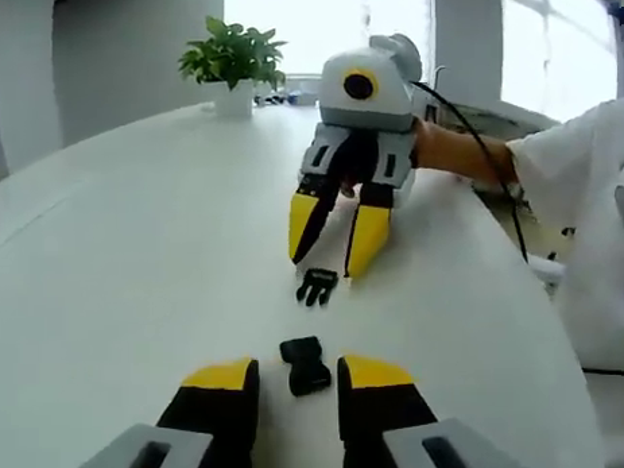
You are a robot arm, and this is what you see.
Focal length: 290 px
Estimate depth: the spot at pixel (208, 55).
A) 0.209 m
B) 0.773 m
C) 0.402 m
B) 0.773 m
ok so the spot at pixel (295, 304) and the spot at pixel (146, 73), which one is further away from the camera in this shot
A) the spot at pixel (146, 73)
B) the spot at pixel (295, 304)
A) the spot at pixel (146, 73)
What's the depth to the spot at pixel (64, 262)?
A) 0.190 m
B) 0.088 m
A) 0.190 m
nearer the camera? the spot at pixel (322, 243) or the spot at pixel (352, 267)
A) the spot at pixel (322, 243)
B) the spot at pixel (352, 267)
B) the spot at pixel (352, 267)
If you measured straight from the spot at pixel (295, 304) to the spot at pixel (146, 73) with a ruler, what would you get?
A) 4.431 m
B) 3.024 m
B) 3.024 m
What depth does the camera see the spot at pixel (386, 254) at?
A) 0.222 m
B) 0.826 m
C) 0.428 m
D) 0.115 m
A) 0.222 m
Find the distance between the spot at pixel (386, 254) and the spot at pixel (352, 267).
A) 0.030 m
B) 0.048 m
B) 0.048 m
The spot at pixel (322, 243) from the spot at pixel (64, 262), distance?
A) 0.431 m
B) 0.244 m
B) 0.244 m
